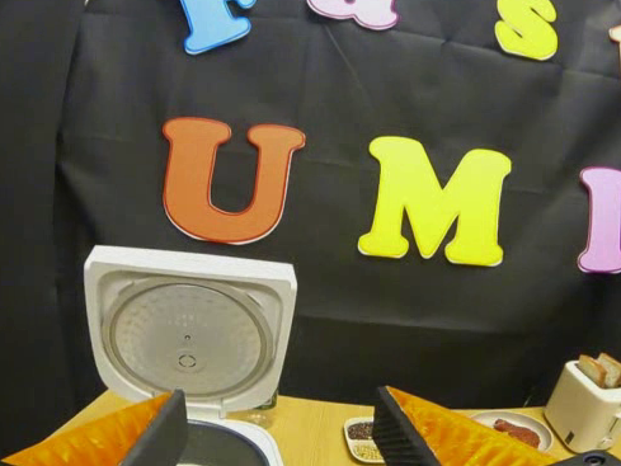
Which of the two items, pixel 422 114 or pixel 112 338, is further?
pixel 422 114

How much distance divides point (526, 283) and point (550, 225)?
16.5cm

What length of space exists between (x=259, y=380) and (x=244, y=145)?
560 millimetres

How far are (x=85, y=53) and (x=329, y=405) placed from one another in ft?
3.421

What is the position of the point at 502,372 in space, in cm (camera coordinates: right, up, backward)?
(47.5, -39.5, -87.3)

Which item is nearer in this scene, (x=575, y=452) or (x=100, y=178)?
(x=575, y=452)

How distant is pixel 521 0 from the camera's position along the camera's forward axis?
2.469 ft

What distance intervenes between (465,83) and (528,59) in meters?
0.195

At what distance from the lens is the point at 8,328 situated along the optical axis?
0.669 m

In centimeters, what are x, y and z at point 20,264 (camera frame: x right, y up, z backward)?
(-61.3, -8.3, -70.3)

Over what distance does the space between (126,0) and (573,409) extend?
1405 millimetres

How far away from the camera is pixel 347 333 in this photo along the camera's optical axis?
0.865m

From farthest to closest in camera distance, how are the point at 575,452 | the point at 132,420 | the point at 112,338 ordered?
the point at 575,452 → the point at 112,338 → the point at 132,420

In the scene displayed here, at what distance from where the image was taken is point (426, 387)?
877 millimetres

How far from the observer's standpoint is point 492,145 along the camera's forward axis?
0.824 metres

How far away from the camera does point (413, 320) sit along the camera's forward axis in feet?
2.827

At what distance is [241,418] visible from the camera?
2.154 feet

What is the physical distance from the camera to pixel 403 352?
0.867 metres

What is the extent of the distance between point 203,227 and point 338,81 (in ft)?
1.508

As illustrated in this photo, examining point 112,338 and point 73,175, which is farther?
point 73,175

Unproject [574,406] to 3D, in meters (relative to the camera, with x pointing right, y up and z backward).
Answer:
(0.501, -0.378, -0.583)

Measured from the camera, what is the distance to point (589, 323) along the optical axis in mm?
834

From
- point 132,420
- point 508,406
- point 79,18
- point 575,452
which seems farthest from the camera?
point 508,406
